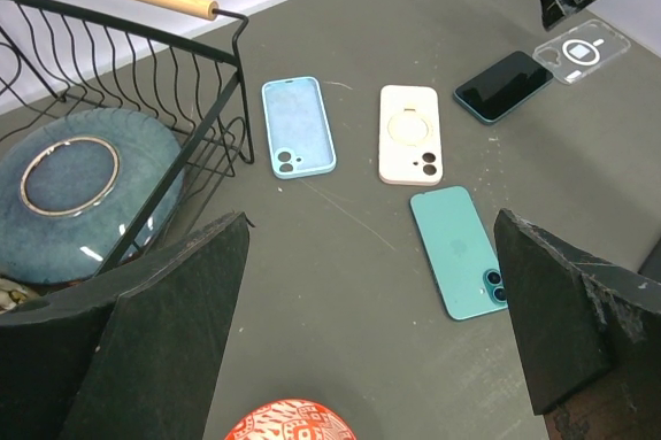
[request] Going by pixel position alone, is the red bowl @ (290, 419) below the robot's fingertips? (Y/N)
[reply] Y.
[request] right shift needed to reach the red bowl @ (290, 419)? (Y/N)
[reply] N.
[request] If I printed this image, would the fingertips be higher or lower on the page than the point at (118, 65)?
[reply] Lower.
